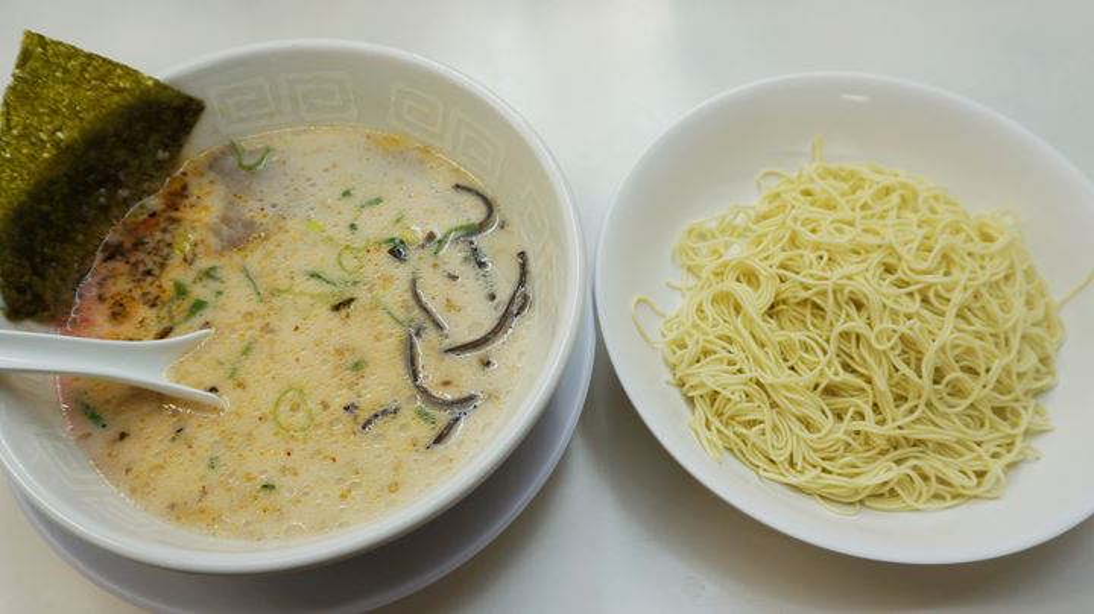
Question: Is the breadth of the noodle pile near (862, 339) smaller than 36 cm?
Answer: Yep.

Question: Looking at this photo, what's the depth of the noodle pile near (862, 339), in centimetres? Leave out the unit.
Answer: 42.0

